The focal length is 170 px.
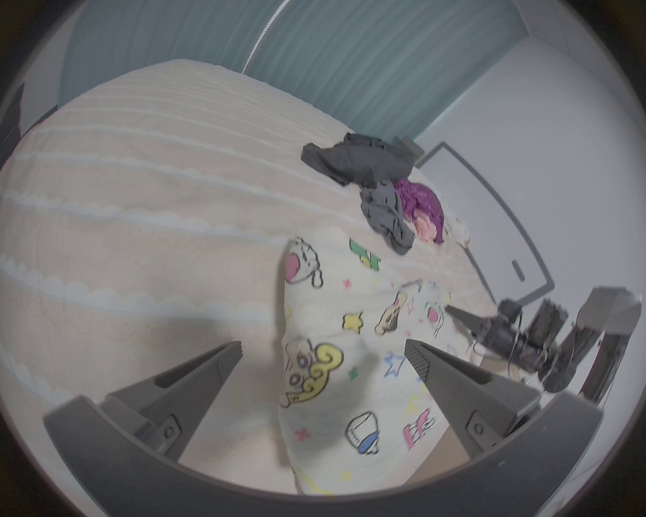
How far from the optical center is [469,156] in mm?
1036

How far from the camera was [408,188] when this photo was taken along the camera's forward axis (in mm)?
517

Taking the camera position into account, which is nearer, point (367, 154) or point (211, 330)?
point (211, 330)

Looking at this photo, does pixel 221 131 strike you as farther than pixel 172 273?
Yes

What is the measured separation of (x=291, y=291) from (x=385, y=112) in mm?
1830

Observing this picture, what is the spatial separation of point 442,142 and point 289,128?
1.635 meters

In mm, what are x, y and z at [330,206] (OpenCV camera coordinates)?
(15, -86, 283)

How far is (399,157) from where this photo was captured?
1.392 ft

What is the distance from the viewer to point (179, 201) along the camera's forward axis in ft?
0.452

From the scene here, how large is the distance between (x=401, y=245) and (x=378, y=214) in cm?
7.4

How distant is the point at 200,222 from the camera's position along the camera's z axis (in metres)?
0.141

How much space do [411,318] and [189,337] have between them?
0.206 metres

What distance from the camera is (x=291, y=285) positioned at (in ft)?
0.404

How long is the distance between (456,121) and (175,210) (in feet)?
6.852

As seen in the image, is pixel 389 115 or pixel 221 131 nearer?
pixel 221 131

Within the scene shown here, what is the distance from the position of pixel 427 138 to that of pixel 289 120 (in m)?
1.678

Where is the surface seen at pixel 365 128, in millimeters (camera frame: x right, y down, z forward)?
(407, -1208, 1364)

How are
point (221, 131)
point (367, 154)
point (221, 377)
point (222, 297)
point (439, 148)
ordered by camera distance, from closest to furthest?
point (221, 377) → point (222, 297) → point (221, 131) → point (367, 154) → point (439, 148)

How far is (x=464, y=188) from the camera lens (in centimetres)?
107.7

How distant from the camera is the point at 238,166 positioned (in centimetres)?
21.1

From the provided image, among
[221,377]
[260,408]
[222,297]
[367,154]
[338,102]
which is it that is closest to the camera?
[221,377]

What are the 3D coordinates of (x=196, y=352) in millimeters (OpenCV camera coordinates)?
(-83, 63, 91)

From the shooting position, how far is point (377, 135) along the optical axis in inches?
57.96
